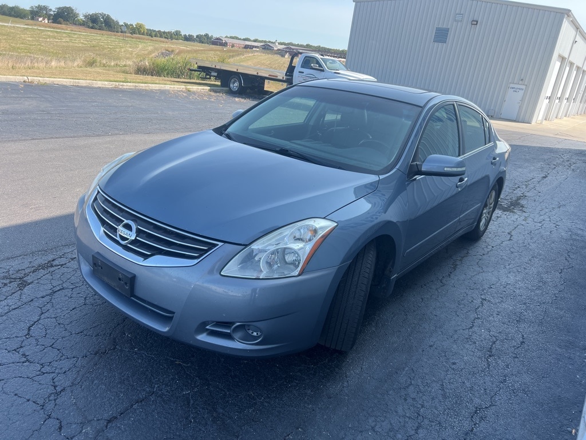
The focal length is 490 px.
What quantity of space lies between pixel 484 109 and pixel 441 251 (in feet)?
78.3

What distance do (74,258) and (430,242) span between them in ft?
9.87

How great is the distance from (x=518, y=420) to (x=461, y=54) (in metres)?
27.1

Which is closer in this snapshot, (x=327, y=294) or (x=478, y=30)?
(x=327, y=294)

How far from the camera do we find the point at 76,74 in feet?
60.2

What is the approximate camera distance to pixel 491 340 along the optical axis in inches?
147

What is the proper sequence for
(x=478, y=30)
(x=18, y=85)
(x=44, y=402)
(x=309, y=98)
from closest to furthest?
(x=44, y=402) → (x=309, y=98) → (x=18, y=85) → (x=478, y=30)

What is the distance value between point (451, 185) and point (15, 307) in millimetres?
3476

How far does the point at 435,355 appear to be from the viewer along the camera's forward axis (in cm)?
344

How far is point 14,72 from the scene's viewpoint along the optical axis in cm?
1596

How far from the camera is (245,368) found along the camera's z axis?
3039 mm

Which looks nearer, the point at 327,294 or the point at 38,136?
the point at 327,294

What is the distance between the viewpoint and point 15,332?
3.07 metres

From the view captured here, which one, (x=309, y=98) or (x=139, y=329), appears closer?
(x=139, y=329)

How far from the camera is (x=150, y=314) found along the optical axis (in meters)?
2.70

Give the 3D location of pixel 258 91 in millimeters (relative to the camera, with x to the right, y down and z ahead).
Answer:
(-1530, -5747, 22016)

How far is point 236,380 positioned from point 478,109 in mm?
4035

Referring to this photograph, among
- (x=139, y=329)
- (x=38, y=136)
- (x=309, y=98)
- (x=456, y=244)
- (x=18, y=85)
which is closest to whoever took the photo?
(x=139, y=329)

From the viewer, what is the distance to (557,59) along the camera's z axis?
26.2m

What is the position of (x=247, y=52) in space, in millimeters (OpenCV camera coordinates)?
(-5229, -19172, 56312)

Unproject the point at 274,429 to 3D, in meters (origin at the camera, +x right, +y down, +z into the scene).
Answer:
(-0.09, 1.09, 2.55)

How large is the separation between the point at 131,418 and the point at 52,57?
2670cm

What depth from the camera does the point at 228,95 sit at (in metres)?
20.1
